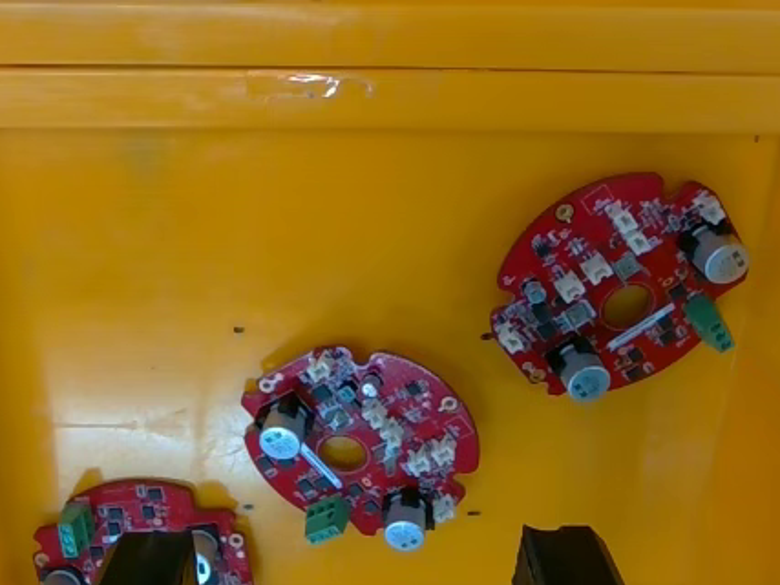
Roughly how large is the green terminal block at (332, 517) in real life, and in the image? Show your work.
Actual size ≈ 1.9 cm
Opposite edges: (305, 527), (350, 511)
Apparent size = √((350 - 305)² + (527 - 511)²) = 48 px
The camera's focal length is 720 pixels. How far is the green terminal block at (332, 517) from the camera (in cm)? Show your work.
Depth = focal length · actual size / apparent size = 720 · 1.9 / 48 = 28.5 cm
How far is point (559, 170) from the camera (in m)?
0.251
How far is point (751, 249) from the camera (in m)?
0.263
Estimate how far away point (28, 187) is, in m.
0.252
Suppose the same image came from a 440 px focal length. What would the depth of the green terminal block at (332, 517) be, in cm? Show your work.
Depth = focal length · actual size / apparent size = 440 · 1.9 / 48 = 17.4 cm
